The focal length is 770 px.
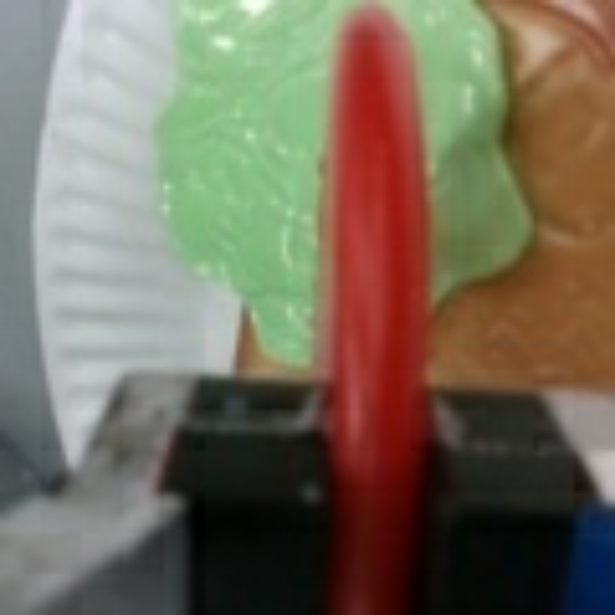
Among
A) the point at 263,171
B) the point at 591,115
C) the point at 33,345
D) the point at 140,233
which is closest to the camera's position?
the point at 591,115

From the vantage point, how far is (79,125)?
6.24 inches

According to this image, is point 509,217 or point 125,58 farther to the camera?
point 125,58

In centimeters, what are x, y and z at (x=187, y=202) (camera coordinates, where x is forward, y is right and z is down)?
(14.3, -2.7, -2.4)

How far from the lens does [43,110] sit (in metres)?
0.194

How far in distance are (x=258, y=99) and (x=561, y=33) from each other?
1.92 inches

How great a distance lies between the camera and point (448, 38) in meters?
0.110

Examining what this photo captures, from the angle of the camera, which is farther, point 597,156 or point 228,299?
point 228,299

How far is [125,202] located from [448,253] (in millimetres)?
79

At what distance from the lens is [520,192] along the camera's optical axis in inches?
4.31

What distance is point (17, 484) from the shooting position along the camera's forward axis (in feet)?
0.746

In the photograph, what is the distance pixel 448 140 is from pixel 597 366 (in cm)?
3.8

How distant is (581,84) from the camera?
0.104 metres

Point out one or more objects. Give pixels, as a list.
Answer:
- red tomato disc (376, 284)

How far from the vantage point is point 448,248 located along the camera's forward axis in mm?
114

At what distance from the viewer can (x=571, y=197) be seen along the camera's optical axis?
10.7 centimetres

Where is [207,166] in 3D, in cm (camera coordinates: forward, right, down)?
(13.8, -2.2, -2.9)
